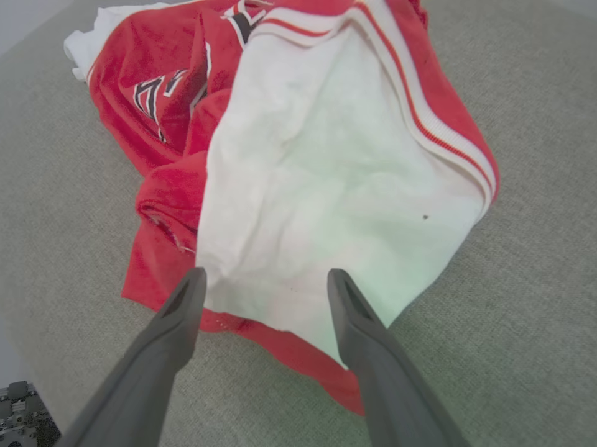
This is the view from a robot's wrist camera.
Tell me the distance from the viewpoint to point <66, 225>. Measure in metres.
0.201 m
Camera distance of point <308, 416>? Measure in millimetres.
142 mm
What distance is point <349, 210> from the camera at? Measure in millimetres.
119 mm
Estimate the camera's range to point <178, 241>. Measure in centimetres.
12.0 cm
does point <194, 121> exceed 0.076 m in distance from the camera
Yes
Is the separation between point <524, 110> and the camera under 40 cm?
Yes
